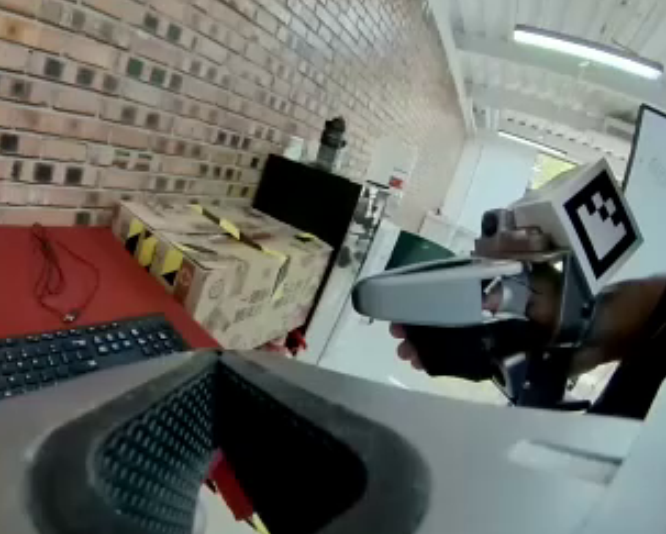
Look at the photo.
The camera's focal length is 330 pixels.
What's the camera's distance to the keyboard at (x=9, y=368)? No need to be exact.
Looks like 26cm.
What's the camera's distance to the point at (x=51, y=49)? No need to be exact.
Looks like 41cm.
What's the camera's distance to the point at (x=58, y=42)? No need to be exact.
Looks like 41cm.
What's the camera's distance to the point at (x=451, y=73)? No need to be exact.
Looks like 367cm.
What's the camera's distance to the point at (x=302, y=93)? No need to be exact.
Looks like 126cm.
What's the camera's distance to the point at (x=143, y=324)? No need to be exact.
Looks like 46cm.
